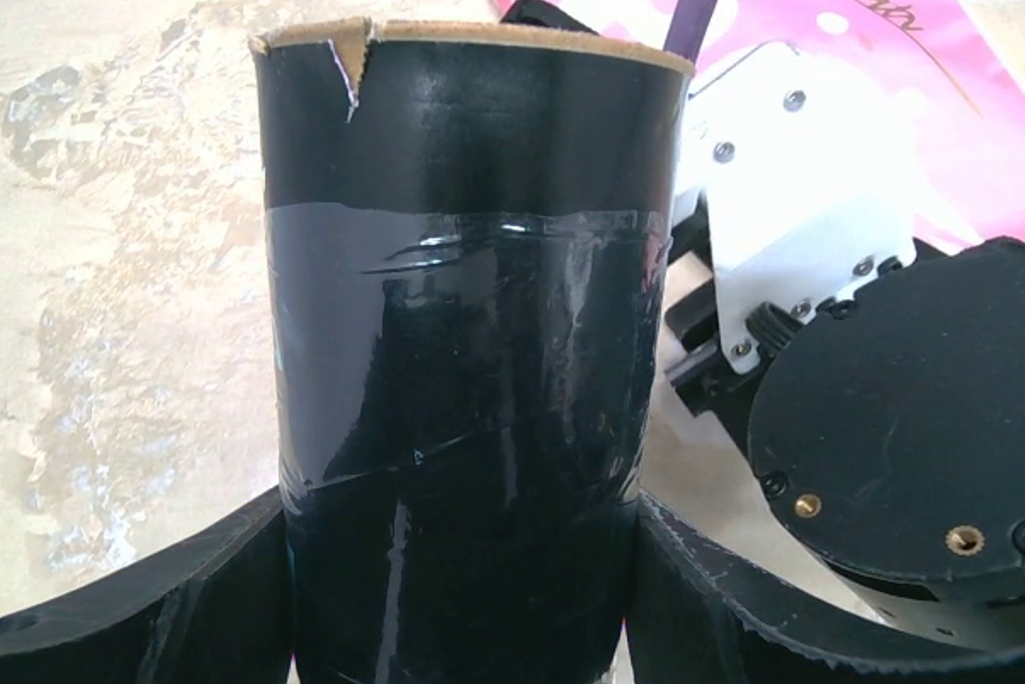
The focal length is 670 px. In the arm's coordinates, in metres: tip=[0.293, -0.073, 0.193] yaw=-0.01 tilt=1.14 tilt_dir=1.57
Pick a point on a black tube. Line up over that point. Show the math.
Black tube: at (470, 176)
Spot straight below the gripper: (465, 494)
Gap right in the picture ~ 0.005 m
Gap up in the picture ~ 0.027 m
Picture right, in the arm's axes = (cos(yaw), sin(yaw)) = (cos(-0.01), sin(-0.01)) = (1.000, -0.010)
Picture up, in the arm's axes = (-sin(yaw), cos(yaw)) = (0.010, 1.000)
Move = gap right * picture right + gap up * picture up = 0.005 * (1.000, -0.010) + 0.027 * (0.010, 1.000) = (0.005, 0.027) m
Goal = tip + move = (0.293, -0.073) + (0.005, 0.027) = (0.298, -0.046) m
Distance to move = sqrt(0.005**2 + 0.027**2) = 0.027 m
Already lined up (within 0.02 m)? 0.027 >= 0.02, so no
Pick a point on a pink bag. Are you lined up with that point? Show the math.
Pink bag: at (901, 26)
Spot straight below the gripper: (465, 494)
Gap right in the picture ~ 0.232 m
Gap up in the picture ~ 0.283 m
Picture right, in the arm's axes = (cos(yaw), sin(yaw)) = (cos(-0.01), sin(-0.01)) = (1.000, -0.010)
Picture up, in the arm's axes = (-sin(yaw), cos(yaw)) = (0.010, 1.000)
Move = gap right * picture right + gap up * picture up = 0.232 * (1.000, -0.010) + 0.283 * (0.010, 1.000) = (0.235, 0.281) m
Goal = tip + move = (0.293, -0.073) + (0.235, 0.281) = (0.528, 0.208) m
Distance to move = sqrt(0.235**2 + 0.281**2) = 0.366 m
Lined up (within 0.02 m)? 0.366 >= 0.02, so no
